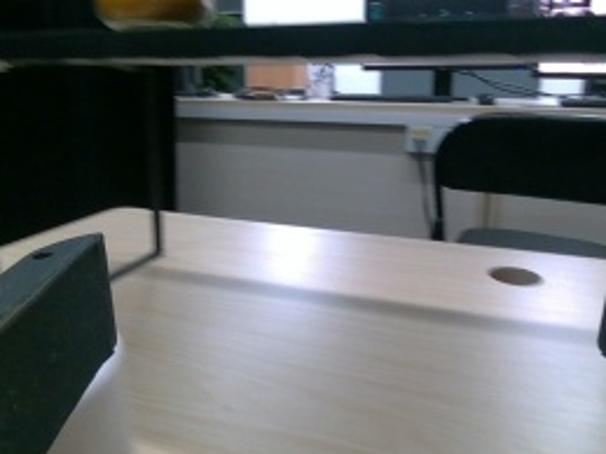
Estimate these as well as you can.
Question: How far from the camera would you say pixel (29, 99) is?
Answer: 4.8 feet

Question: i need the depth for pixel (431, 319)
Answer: 1.4 feet

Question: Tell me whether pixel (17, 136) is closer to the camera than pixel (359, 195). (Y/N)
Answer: Y

